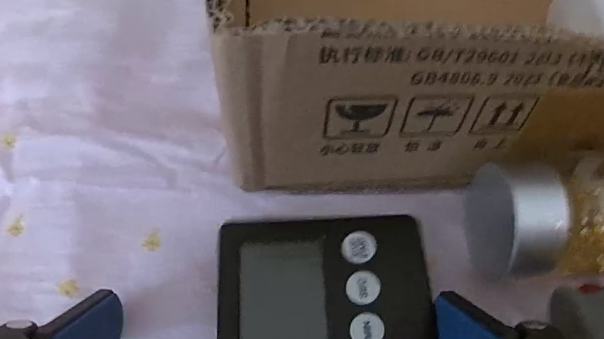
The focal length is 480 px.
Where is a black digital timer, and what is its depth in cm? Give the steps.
Pixel: (330, 294)
Edge pixels: (218, 298), (429, 289)
Apparent span = √((429 - 218)² + (298 - 289)²) = 211 px
Physical span ≈ 6.6 cm
Depth = focal length × physical span / apparent span = 480 × 6.6 / 211 = 15.0 cm
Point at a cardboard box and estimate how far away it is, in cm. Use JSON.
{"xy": [418, 66], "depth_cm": 11.5}
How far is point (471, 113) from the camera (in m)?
0.133
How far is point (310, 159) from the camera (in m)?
0.149
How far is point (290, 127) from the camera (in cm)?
13.4
